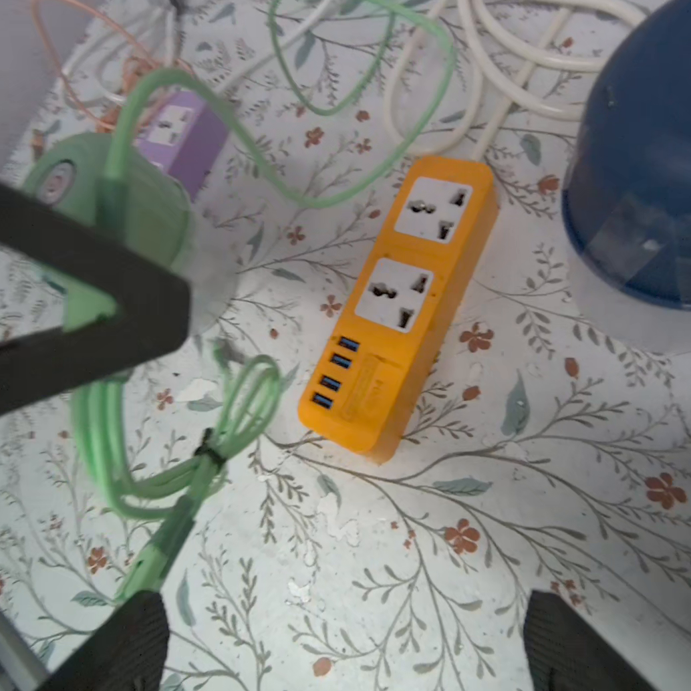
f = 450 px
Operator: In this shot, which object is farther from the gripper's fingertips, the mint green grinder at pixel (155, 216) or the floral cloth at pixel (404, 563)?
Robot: The mint green grinder.
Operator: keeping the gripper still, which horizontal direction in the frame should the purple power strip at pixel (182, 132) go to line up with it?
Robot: Right.
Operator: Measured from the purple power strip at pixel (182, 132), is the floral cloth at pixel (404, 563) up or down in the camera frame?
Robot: Down.
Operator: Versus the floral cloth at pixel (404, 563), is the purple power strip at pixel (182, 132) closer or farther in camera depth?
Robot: Farther.
